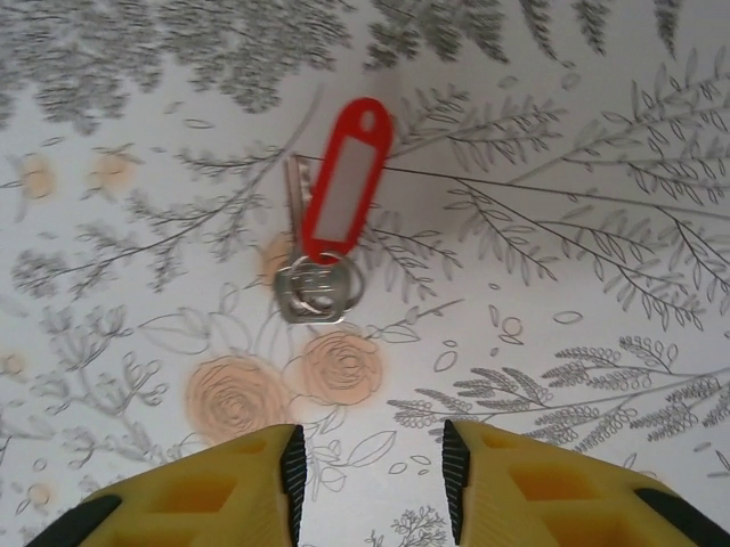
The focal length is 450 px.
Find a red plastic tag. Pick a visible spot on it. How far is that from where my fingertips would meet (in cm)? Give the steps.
Where the fingertips would meet: at (374, 442), depth ≈ 9.3 cm
Red plastic tag: at (361, 139), depth ≈ 12.4 cm
Forward = object depth - fingertip depth = 12.4 - 9.3 = 3.1 cm
Right of the fingertips ≈ -0.3 cm
Down from the fingertips ≈ -7.3 cm
Total distance = sqrt(forward^2 + right^2 + down^2) = sqrt(3.1^2 + (-0.3)^2 + (-7.3)^2) = 7.9 cm
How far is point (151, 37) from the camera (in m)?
0.138
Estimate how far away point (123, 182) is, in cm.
14.8
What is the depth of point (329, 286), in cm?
14.4
